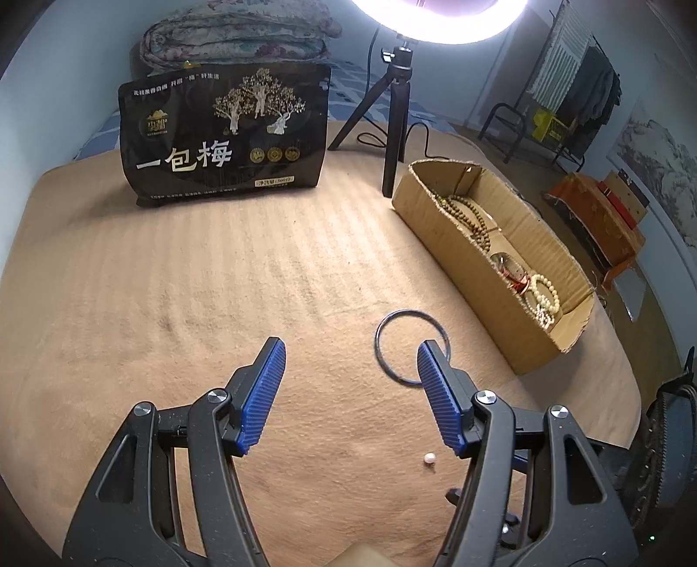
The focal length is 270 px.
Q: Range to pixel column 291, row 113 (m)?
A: 0.249
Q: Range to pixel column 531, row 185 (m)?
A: 1.483
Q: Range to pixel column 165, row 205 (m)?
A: 0.253
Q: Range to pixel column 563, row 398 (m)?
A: 0.216
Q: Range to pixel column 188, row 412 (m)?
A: 0.064
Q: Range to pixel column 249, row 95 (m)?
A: 0.216
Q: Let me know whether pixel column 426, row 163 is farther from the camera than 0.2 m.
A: yep
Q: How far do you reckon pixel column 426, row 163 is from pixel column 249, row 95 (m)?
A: 0.220
